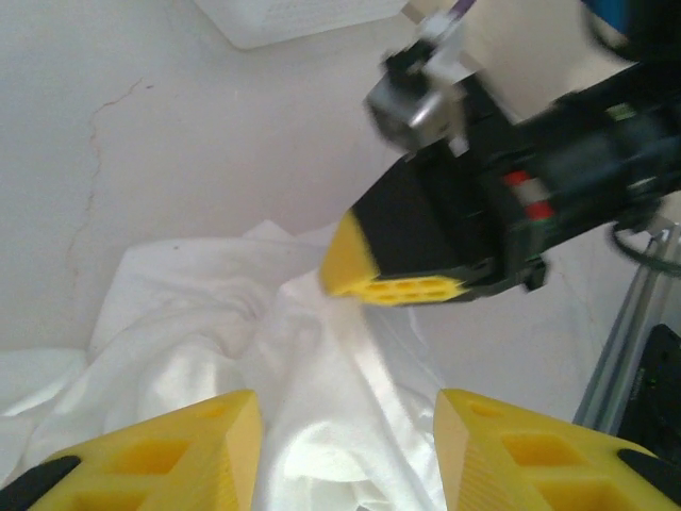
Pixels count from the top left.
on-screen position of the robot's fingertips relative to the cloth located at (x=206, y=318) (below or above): below
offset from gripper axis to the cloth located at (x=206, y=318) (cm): left: 8.0, then down: 6.6
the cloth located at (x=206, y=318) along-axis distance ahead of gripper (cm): 13.2
